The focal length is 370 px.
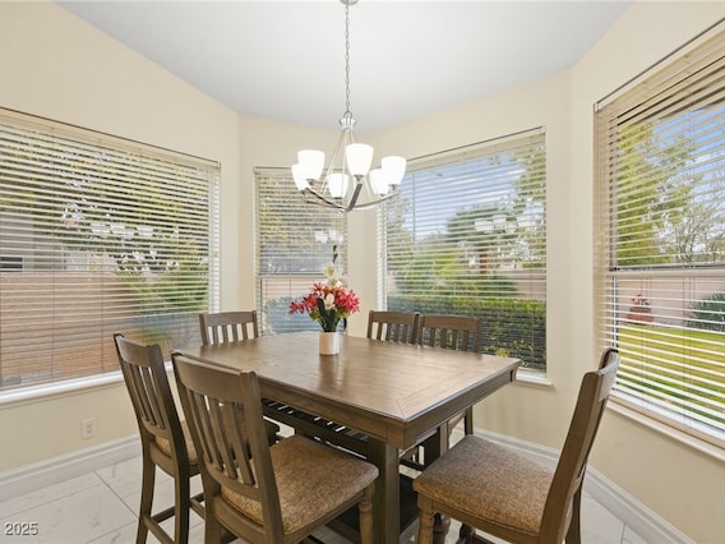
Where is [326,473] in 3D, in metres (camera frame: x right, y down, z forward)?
(-0.13, 0.75, 1.38)

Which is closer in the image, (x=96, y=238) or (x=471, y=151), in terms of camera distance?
(x=96, y=238)

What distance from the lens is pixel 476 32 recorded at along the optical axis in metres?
2.23

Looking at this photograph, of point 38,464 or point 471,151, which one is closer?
point 38,464

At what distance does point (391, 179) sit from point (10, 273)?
230 cm

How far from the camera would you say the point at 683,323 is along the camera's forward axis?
1741mm

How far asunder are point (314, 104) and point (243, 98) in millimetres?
606

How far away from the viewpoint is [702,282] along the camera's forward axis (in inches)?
64.5

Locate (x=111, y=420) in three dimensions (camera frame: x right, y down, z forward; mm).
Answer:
(-1725, 1027, 2580)

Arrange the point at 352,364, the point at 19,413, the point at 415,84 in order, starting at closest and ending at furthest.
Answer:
the point at 352,364
the point at 19,413
the point at 415,84

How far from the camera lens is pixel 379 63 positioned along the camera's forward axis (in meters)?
2.58

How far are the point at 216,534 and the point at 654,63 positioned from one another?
2.92 metres

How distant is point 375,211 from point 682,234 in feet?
8.06

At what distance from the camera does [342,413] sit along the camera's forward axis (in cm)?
132

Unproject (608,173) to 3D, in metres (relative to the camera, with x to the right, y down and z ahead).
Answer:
(1.52, -0.61, 2.21)

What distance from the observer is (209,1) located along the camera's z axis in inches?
82.6

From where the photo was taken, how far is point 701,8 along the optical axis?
1.59 metres

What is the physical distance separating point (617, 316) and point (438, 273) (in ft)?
4.60

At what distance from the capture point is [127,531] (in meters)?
1.92

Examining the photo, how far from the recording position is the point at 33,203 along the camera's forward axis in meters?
2.30

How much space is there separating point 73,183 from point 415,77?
2.46 metres

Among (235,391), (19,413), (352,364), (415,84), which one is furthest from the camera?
(415,84)

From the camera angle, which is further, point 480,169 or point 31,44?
point 480,169
